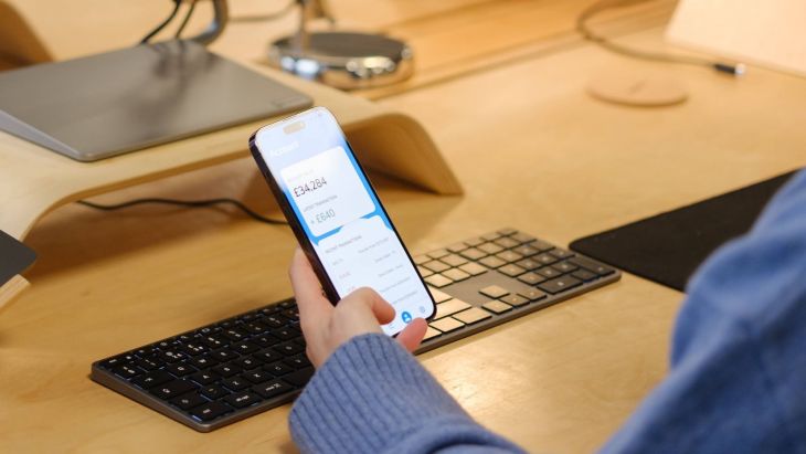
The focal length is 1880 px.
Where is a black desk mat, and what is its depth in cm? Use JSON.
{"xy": [680, 235], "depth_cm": 146.3}
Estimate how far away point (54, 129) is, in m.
1.425
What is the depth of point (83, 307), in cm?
136.4
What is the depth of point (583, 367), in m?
1.262
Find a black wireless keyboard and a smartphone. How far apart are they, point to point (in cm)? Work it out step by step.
Black wireless keyboard: pixel (276, 339), depth ≈ 128.2 cm
Smartphone: pixel (338, 213), depth ≈ 125.2 cm
Gap across the image ≈ 9.6 cm
Depth gap = 128.2 − 125.2 = 3.0 cm
Total distance = √(gap across the image² + depth gap²) = √(9.6² + 3.0²) = 10.1 cm
